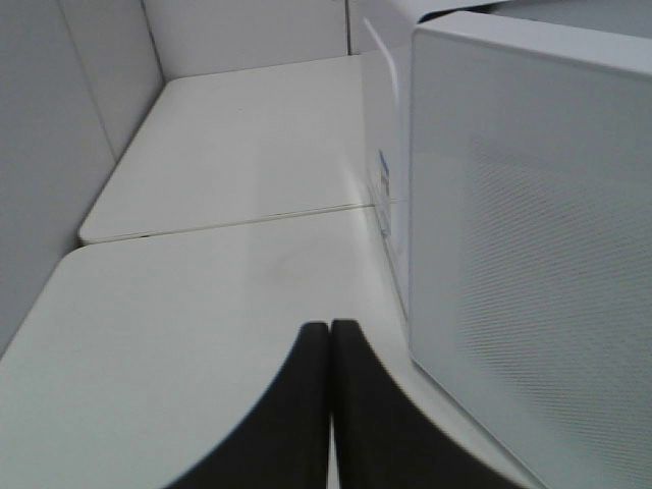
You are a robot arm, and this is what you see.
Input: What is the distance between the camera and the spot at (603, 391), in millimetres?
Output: 232mm.
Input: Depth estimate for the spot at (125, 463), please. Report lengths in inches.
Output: 13.9in.
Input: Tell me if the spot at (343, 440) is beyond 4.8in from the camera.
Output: No.
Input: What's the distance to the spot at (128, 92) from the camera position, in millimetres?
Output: 841mm.
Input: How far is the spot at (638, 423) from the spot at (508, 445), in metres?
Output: 0.108m.
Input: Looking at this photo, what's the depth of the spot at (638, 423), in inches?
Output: 8.7in.
